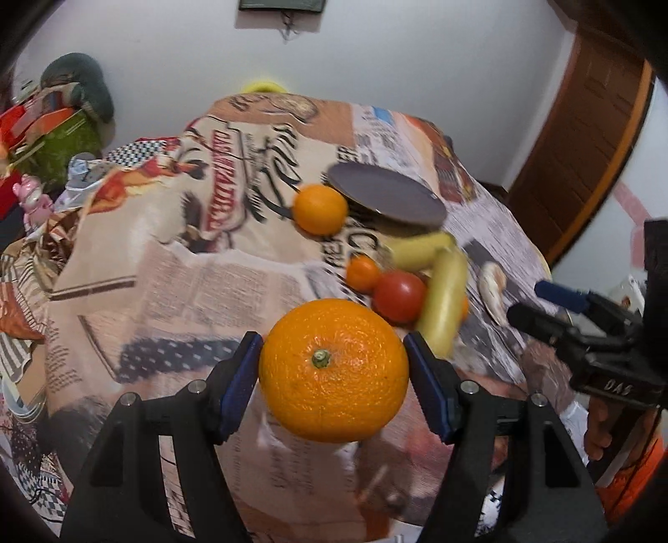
Could you figure out which of the surface at (276, 205) and the table at (175, 284) is farther away? surface at (276, 205)
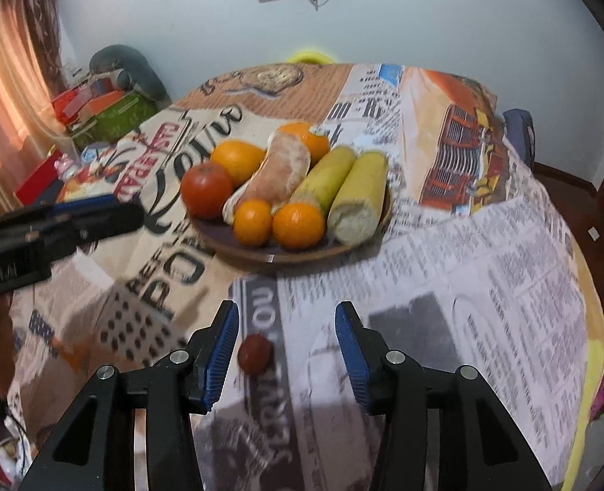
Could you figure out which of the red apple at (206, 190) and the surface at (392, 448) is farther away? red apple at (206, 190)
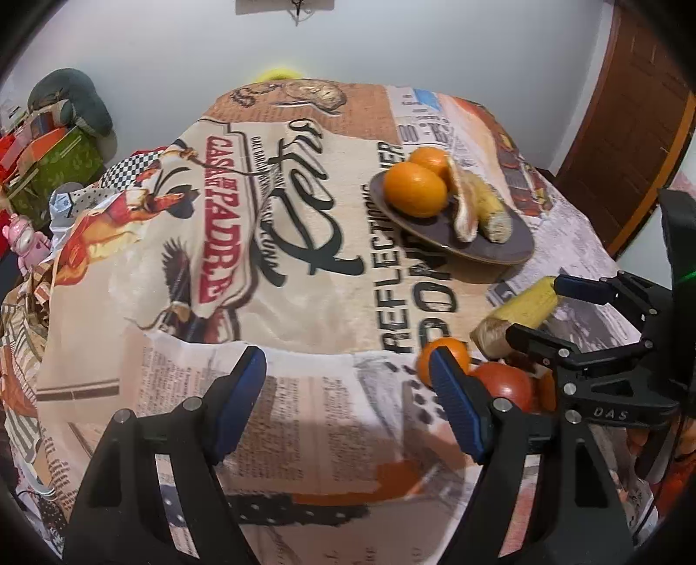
Could you figure out which of the surface at (422, 70) and the tablecloth at (305, 313) is farther away? surface at (422, 70)
